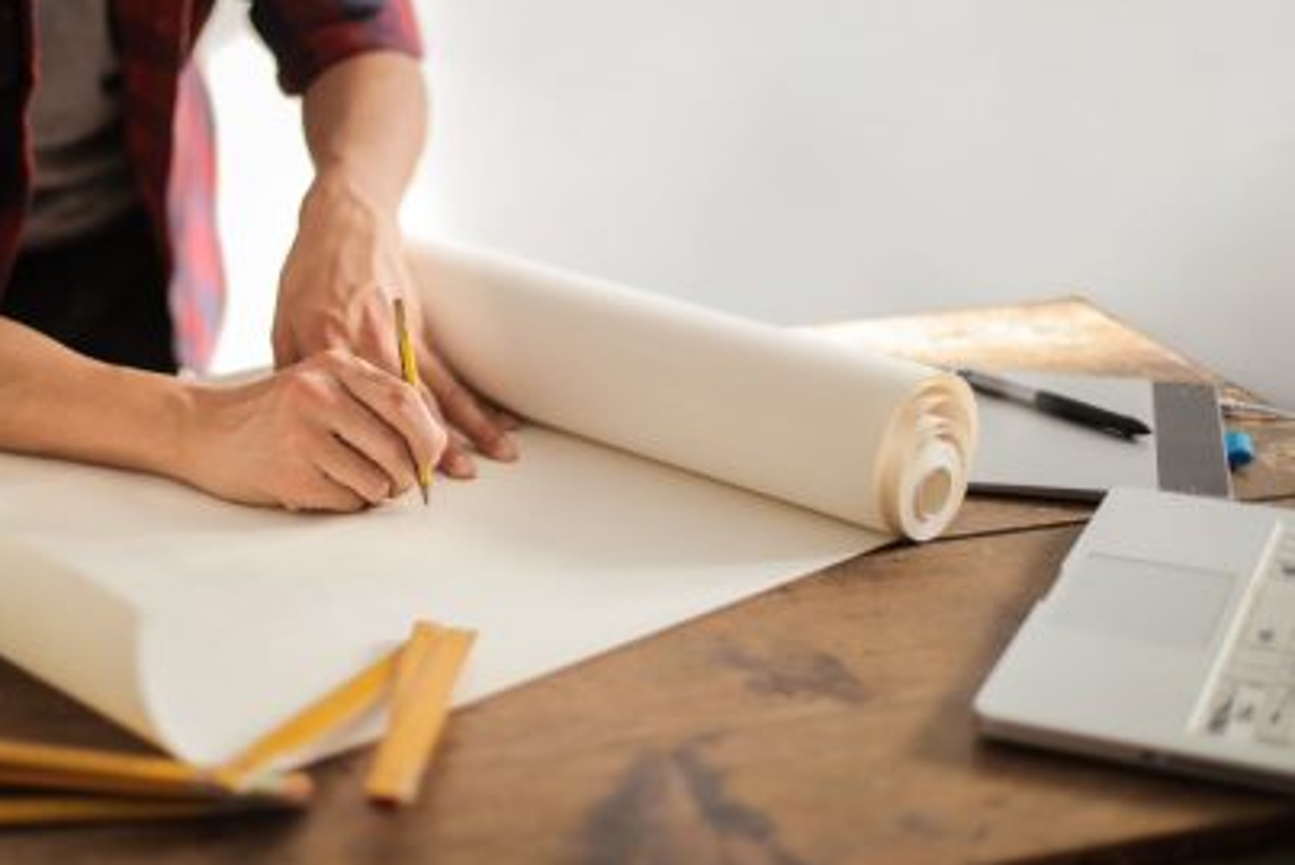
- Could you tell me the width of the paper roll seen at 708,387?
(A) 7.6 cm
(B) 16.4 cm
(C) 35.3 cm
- (A) 7.6 cm
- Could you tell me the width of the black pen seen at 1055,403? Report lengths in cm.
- 1.0 cm.
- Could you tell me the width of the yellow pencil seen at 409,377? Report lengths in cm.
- 0.6 cm.
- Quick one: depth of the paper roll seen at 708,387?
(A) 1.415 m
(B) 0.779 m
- (A) 1.415 m
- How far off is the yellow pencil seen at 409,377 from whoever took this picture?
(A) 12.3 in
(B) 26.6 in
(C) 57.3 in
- (C) 57.3 in
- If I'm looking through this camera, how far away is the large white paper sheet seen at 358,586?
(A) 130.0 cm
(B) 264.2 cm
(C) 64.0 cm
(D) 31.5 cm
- (A) 130.0 cm
